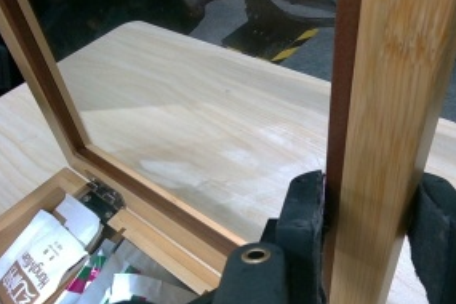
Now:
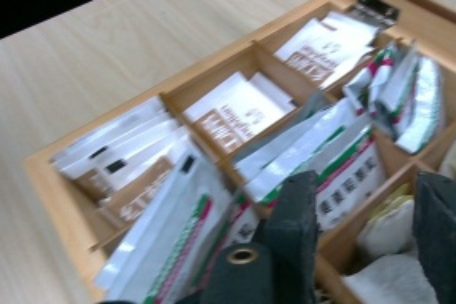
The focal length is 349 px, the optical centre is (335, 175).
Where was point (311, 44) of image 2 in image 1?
[33, 247]
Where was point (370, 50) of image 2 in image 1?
[81, 257]
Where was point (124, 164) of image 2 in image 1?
out of view
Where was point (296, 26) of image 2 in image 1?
[16, 227]
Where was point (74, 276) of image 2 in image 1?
out of view
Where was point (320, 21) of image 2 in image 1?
[54, 209]
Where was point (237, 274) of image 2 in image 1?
on the gripper
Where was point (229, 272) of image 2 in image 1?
on the gripper
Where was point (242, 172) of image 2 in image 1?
out of view
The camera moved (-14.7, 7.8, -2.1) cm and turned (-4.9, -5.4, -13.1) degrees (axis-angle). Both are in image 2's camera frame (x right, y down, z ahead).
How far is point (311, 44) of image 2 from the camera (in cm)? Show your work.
Same point in image 1: (33, 247)
Lens distortion: small
Without the rotation = (33, 247) rotated by (4.9, 5.4, 13.1) degrees = (83, 152)
Disparity in x = 83 - 311 = -228 px
Pixels from centre = 83 - 335 = -252 px
Depth = (focal length * move right - pixels from centre * move ahead) / disparity = (349 * (-14.7) - (-252) * (-2.1)) / (-228) = (-5130.3 - 529.2) / (-228) = -5659.5 / (-228) = 24.8 cm
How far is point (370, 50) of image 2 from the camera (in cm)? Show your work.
Same point in image 1: (81, 257)
Lens distortion: small
Without the rotation = (81, 257) rotated by (4.9, 5.4, 13.1) degrees = (122, 171)
Disparity in x = 122 - 370 = -248 px
Pixels from centre = 122 - 335 = -213 px
Depth = (focal length * move right - pixels from centre * move ahead) / disparity = (349 * (-14.7) - (-213) * (-2.1)) / (-248) = (-5130.3 - 447.3) / (-248) = -5577.6 / (-248) = 22.5 cm
